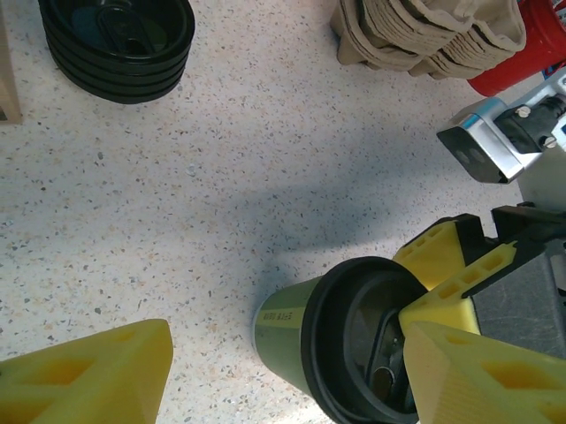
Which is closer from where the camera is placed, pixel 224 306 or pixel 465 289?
pixel 465 289

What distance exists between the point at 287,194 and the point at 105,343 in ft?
0.774

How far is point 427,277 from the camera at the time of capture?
0.224 m

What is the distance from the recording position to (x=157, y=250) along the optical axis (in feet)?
0.796

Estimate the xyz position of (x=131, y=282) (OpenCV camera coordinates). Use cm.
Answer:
(-10.2, 4.7, 23.0)

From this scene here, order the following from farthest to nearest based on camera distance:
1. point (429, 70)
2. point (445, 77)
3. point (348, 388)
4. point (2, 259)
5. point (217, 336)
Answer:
point (445, 77) > point (429, 70) > point (217, 336) > point (2, 259) > point (348, 388)

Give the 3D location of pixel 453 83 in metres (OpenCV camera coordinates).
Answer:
(0.232, -0.174, 0.464)

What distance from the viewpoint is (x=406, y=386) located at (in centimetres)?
16.3

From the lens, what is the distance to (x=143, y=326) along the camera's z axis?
0.083m

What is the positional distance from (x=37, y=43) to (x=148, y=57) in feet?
0.311

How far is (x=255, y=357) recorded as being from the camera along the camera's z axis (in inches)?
10.05

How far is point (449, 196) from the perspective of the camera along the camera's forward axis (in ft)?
1.324

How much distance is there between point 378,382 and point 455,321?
0.045 metres

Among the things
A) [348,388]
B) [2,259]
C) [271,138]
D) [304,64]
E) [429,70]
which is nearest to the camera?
[348,388]

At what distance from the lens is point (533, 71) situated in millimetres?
440

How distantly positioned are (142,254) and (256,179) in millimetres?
108

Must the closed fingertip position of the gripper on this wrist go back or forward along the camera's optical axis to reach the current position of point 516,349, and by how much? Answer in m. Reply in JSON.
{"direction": "back", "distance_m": 0.022}

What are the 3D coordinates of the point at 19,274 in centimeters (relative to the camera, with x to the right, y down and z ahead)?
(-15.8, 3.8, 20.3)

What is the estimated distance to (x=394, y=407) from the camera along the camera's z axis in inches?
6.09

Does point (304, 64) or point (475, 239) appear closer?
point (475, 239)

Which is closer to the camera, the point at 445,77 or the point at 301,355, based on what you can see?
the point at 301,355

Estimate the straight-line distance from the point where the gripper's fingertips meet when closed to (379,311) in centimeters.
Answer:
8.9

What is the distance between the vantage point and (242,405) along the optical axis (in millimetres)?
243

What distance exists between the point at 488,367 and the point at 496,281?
0.287 feet

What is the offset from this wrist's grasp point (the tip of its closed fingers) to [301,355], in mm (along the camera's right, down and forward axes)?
(7, 35, 72)

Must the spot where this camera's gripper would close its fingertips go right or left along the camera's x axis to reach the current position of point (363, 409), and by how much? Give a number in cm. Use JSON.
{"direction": "right", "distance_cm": 3.4}

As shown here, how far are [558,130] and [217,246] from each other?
21.7 centimetres
